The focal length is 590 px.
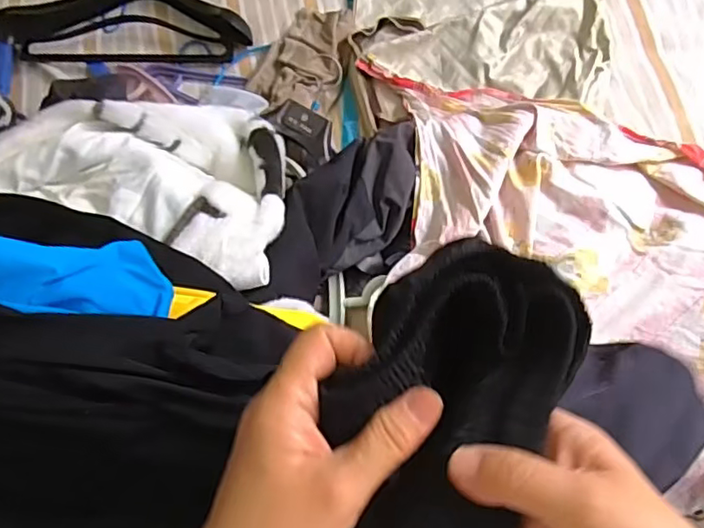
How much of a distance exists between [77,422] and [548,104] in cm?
71.8

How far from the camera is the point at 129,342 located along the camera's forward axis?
543 millimetres

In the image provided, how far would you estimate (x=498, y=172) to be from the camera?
77.3cm

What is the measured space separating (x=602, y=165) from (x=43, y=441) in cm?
73.5

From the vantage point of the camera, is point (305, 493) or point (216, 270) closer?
point (305, 493)

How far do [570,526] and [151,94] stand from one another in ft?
3.21

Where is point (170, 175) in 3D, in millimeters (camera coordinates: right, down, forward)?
(-209, -104, 731)

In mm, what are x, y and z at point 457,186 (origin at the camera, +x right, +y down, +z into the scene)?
(145, -105, 790)

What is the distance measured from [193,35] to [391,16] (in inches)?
13.58

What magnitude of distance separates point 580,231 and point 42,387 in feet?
2.11

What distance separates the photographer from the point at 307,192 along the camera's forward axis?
77.0 cm

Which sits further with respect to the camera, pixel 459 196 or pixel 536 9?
pixel 536 9

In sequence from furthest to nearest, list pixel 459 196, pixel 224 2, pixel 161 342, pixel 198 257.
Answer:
1. pixel 224 2
2. pixel 459 196
3. pixel 198 257
4. pixel 161 342

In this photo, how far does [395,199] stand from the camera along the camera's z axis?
782 mm

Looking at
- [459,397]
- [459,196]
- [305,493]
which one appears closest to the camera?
[305,493]

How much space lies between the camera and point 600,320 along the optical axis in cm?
74.7

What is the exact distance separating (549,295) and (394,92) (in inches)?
28.42

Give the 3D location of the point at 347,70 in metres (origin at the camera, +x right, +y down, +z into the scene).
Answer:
(-0.003, -0.310, 0.961)

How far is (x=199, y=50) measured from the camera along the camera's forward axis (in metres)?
1.04

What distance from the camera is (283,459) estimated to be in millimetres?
239

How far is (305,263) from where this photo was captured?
0.75 meters

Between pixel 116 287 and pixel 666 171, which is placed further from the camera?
pixel 666 171

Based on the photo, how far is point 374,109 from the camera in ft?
3.05
